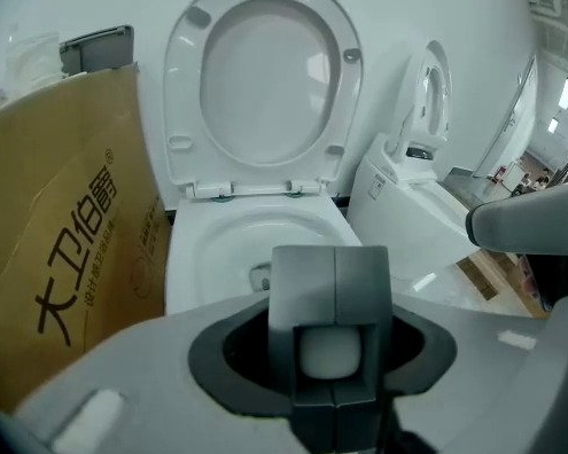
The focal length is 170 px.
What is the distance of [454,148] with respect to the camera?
93.1 centimetres

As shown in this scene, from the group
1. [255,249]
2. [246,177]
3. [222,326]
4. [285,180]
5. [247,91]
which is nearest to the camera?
[222,326]

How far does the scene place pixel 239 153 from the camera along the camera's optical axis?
0.31m

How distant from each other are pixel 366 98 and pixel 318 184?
514mm

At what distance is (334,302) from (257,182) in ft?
1.07

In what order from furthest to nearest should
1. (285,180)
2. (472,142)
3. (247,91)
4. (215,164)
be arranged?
(472,142) → (285,180) → (215,164) → (247,91)

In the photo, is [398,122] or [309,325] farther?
[398,122]

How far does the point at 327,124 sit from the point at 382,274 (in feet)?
1.03

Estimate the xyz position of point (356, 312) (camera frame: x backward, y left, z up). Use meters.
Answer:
(-0.073, -0.032, -0.041)

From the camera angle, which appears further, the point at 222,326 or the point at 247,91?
the point at 247,91

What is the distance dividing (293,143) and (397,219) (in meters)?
0.50

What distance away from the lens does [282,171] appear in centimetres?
35.4

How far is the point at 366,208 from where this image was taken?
70.2 cm

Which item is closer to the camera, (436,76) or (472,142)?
(436,76)

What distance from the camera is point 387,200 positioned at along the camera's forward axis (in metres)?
0.58

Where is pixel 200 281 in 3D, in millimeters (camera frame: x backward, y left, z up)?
(-296, 147, -96)

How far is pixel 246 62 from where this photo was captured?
0.21m

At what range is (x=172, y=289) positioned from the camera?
234 mm

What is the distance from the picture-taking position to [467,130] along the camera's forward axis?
0.81m

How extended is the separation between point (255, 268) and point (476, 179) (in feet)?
9.77

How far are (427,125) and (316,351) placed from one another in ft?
2.54

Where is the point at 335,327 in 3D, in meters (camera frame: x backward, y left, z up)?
(-0.076, -0.023, -0.049)

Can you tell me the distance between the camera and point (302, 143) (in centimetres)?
32.5
